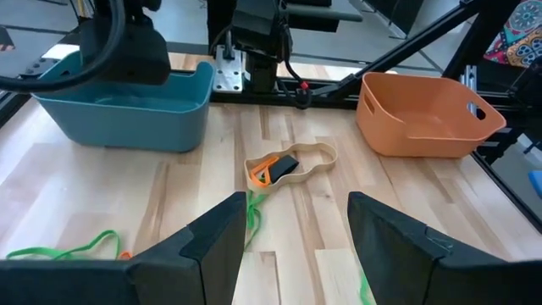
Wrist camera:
Would you need to slide right to line up with the teal basket at <107, 113>? True or false? False
remaining end effector advance to the teal basket at <107, 113> (mm)? Leave out the unit. 217
